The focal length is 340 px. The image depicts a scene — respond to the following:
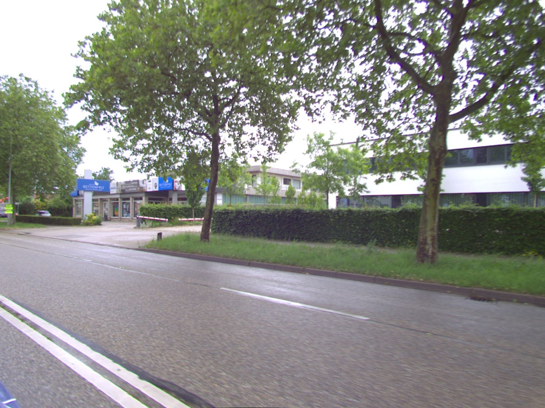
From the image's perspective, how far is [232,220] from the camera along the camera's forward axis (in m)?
19.8

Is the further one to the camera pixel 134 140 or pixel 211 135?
pixel 211 135

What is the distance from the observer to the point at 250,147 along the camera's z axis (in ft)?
57.6

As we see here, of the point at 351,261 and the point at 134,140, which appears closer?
the point at 351,261

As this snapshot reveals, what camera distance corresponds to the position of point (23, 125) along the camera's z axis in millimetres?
30234

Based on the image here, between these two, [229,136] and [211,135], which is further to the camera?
[229,136]

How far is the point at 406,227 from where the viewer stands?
14.0 metres

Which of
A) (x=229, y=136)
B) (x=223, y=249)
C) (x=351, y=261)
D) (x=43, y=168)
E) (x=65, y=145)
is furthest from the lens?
(x=65, y=145)

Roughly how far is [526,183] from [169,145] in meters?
23.6

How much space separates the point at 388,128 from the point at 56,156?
1269 inches

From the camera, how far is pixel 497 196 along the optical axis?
2534 centimetres

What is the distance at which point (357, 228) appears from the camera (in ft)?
49.8

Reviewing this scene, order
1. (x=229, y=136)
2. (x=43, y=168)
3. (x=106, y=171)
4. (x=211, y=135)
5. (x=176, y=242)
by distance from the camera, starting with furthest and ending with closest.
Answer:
(x=106, y=171)
(x=43, y=168)
(x=229, y=136)
(x=211, y=135)
(x=176, y=242)

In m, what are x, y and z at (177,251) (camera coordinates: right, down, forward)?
(-3.79, 1.82, 13.28)

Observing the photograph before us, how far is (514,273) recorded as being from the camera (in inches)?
325

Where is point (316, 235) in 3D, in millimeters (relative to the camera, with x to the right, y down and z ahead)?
(2076, 1490, 16458)

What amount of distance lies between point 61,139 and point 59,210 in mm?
33667

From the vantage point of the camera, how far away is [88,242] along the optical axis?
17.7m

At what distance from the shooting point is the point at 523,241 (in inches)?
469

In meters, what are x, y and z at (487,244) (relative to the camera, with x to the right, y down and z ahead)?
(7.58, 1.40, 12.55)

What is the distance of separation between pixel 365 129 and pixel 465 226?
561 centimetres

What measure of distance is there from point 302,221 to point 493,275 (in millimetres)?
9692

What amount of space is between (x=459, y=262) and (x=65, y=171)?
119ft
